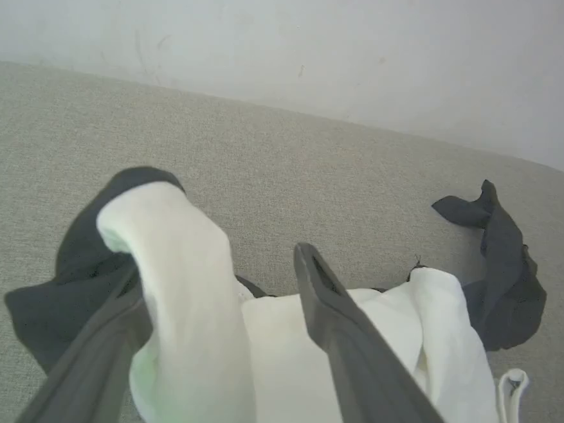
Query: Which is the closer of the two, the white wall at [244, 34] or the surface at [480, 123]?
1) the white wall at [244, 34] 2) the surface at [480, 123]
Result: 1
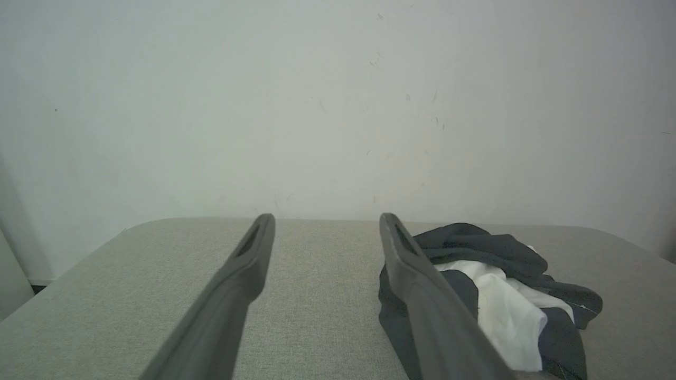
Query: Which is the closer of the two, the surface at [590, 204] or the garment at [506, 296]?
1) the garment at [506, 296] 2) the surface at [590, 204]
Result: 1
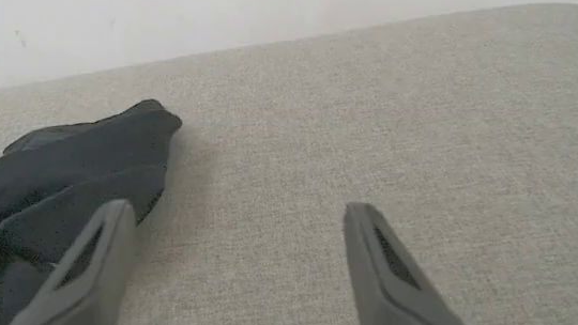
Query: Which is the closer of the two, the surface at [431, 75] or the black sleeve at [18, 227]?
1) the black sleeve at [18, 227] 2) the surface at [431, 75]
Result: 1
